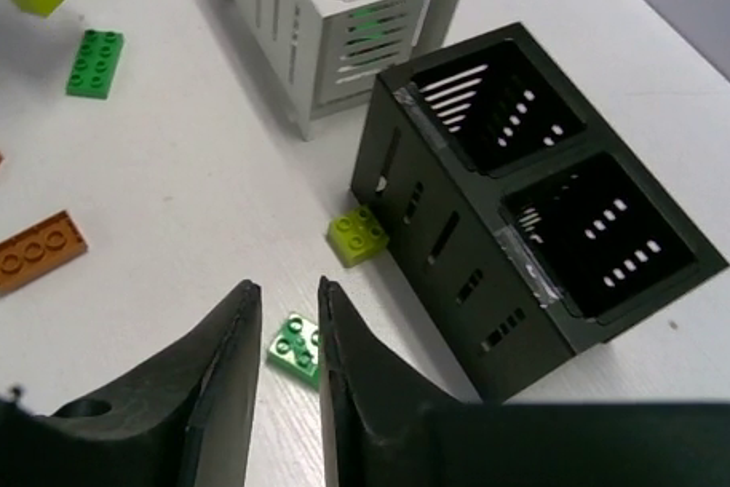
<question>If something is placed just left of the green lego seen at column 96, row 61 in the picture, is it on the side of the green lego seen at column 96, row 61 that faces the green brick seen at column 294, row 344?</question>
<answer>no</answer>
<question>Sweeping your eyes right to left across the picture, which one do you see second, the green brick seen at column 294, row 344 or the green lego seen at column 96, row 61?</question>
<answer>the green lego</answer>
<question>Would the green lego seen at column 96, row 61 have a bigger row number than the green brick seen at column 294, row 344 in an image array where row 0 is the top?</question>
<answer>no</answer>
